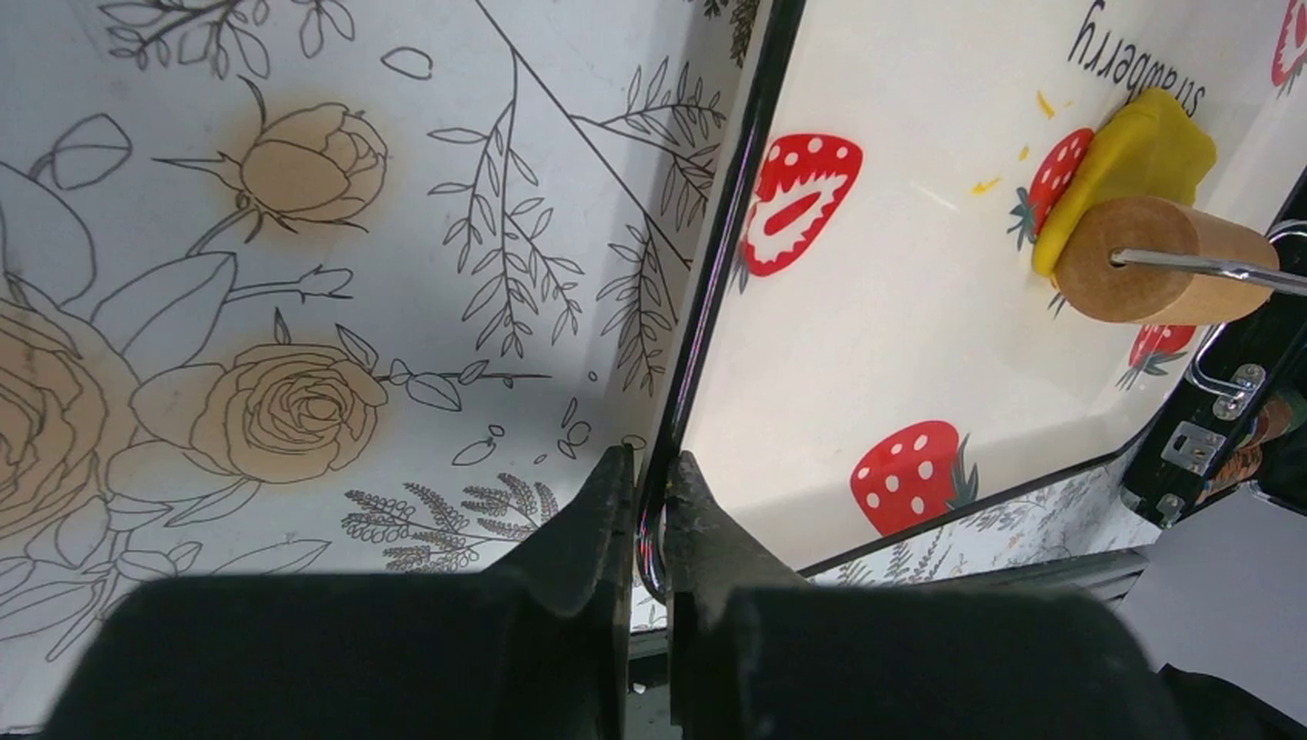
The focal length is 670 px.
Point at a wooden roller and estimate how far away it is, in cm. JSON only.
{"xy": [1122, 293], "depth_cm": 20.8}
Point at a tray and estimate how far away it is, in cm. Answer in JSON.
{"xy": [910, 386], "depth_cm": 21.6}
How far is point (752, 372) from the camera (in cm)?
16.6
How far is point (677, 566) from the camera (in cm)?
8.1
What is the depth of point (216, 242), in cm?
9.0
